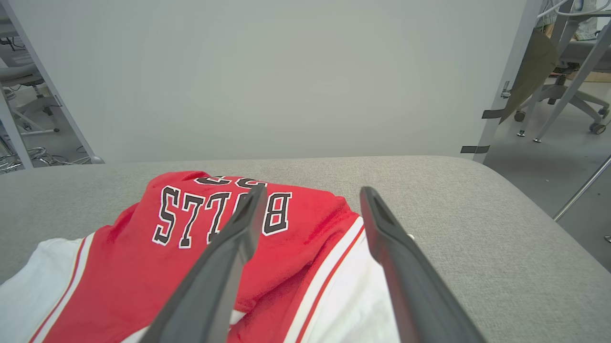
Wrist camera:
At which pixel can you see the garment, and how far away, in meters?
column 201, row 238, 0.231 m
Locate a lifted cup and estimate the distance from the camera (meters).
I can't spot any lifted cup.
